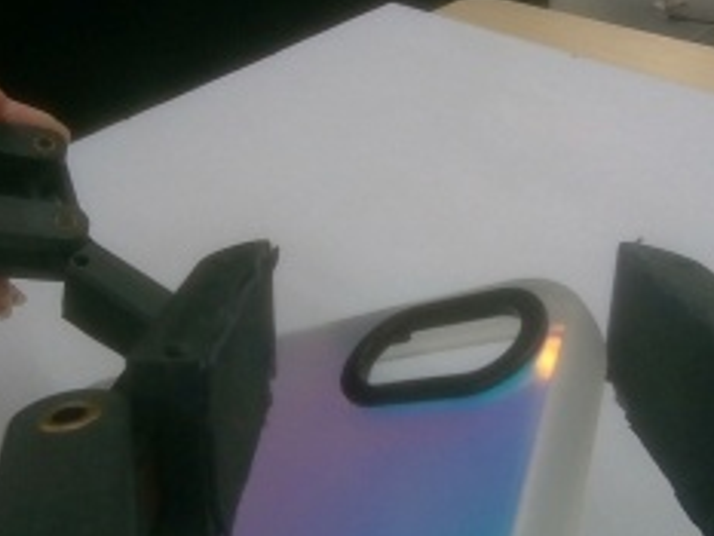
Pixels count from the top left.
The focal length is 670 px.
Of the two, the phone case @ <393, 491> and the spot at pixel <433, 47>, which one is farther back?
the spot at pixel <433, 47>

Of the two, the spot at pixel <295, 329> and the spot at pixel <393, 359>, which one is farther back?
the spot at pixel <295, 329>

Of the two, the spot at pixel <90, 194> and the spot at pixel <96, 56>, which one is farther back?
the spot at pixel <96, 56>

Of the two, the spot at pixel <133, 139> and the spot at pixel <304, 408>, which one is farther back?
the spot at pixel <133, 139>

